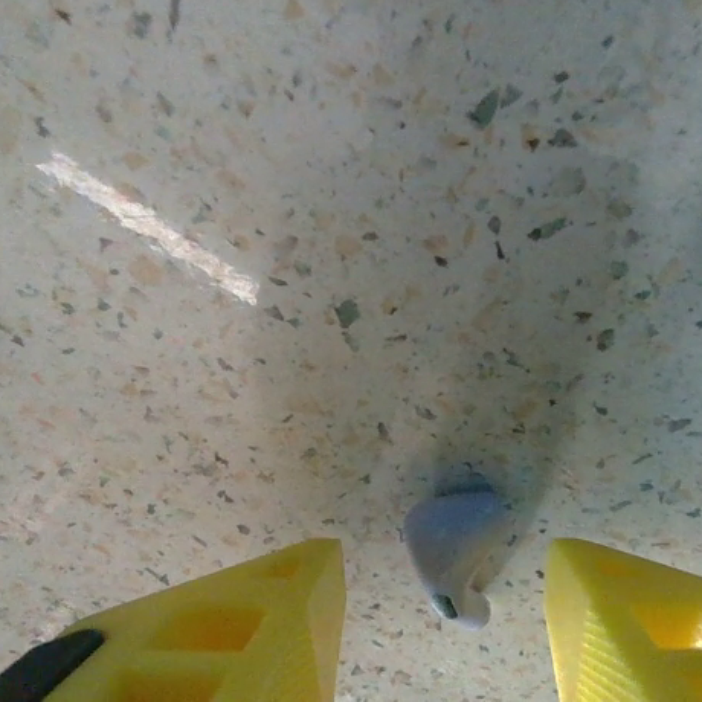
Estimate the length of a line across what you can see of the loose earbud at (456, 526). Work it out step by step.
Actual span: about 2.2 cm
Endpoints: (436, 611), (469, 476)
Apparent span = sqrt((469 - 436)^2 + (611 - 476)^2) = 139 px
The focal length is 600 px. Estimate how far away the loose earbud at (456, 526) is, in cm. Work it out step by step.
Depth = focal length * actual span / apparent span = 600 * 2.2 / 139 = 9.5 cm
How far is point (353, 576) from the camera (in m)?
0.108
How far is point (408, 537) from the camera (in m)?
0.095
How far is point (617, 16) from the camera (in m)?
0.062
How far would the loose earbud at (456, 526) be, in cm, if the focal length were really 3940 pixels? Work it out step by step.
Depth = focal length * actual span / apparent span = 3940 * 2.2 / 139 = 62.4 cm
